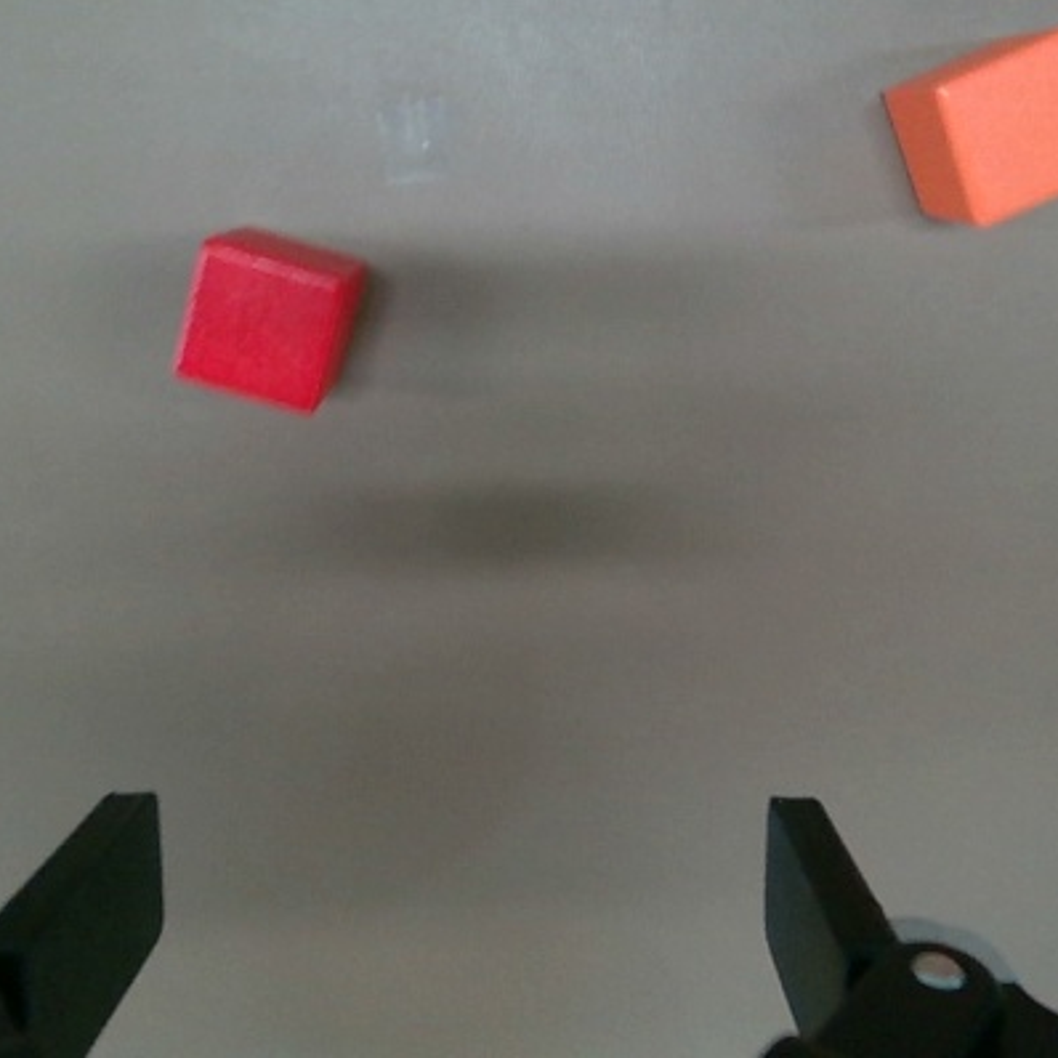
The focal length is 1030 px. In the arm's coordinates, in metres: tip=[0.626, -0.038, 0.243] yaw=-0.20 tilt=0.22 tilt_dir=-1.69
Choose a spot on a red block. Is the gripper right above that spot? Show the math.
Red block: at (272, 301)
Spot straight below the gripper: (493, 395)
Offset right in the image ≈ -0.072 m
Offset up in the image ≈ 0.047 m
Image right, in the arm's axes = (cos(yaw), sin(yaw)) = (cos(-0.20), sin(-0.20)) = (0.980, -0.199)
Image up, in the arm's axes = (-sin(yaw), cos(yaw)) = (0.199, 0.980)
Move = offset right * image right + offset up * image up = -0.072 * (0.980, -0.199) + 0.047 * (0.199, 0.980) = (-0.061, 0.060) m
New position = tip + move = (0.626, -0.038) + (-0.061, 0.060) = (0.565, 0.022) m
Distance to move = sqrt((-0.061)^2 + 0.060^2) = 0.086 m
Lined up (within 0.02 m)? 0.086 >= 0.02, so no
